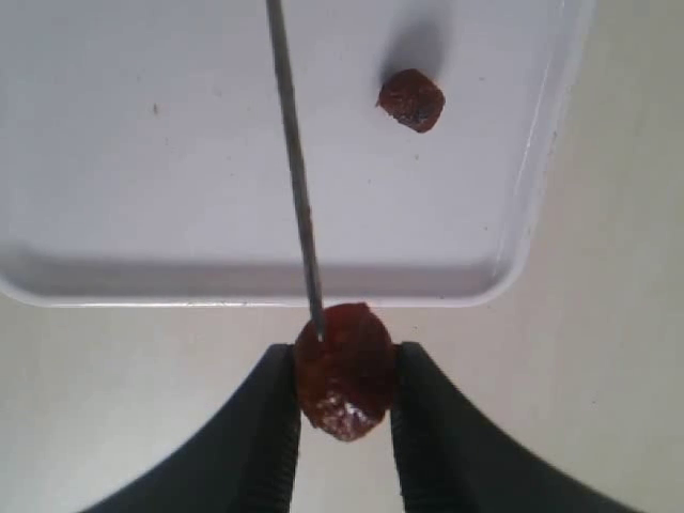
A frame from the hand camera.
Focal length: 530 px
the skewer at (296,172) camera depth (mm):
243
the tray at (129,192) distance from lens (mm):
236
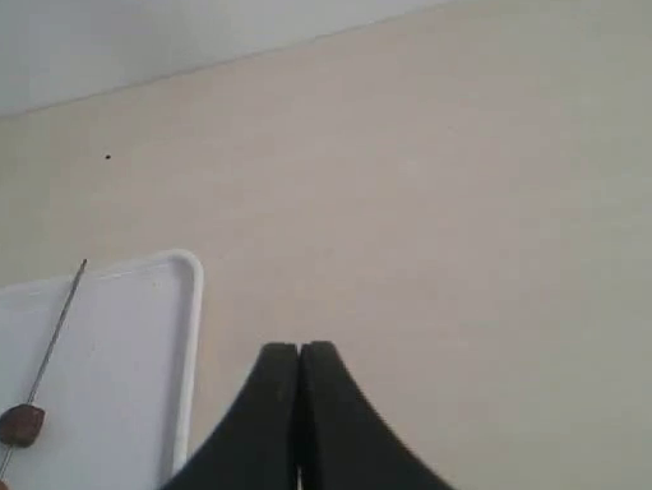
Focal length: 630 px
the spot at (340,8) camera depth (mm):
579
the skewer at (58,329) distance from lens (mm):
431
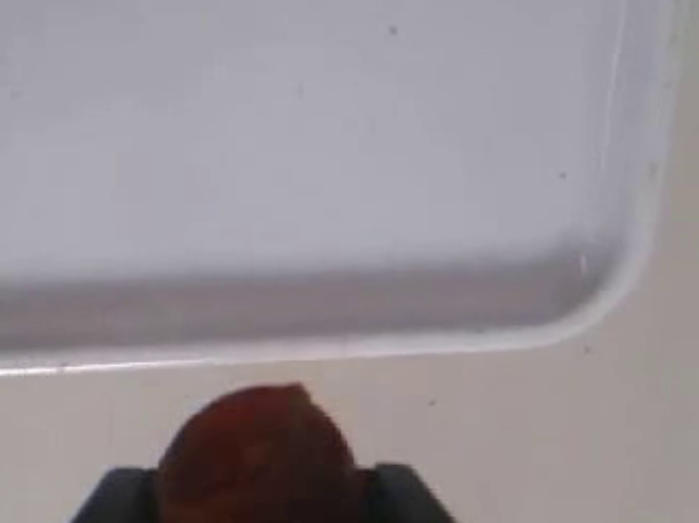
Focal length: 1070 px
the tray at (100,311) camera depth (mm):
254
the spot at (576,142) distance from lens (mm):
270
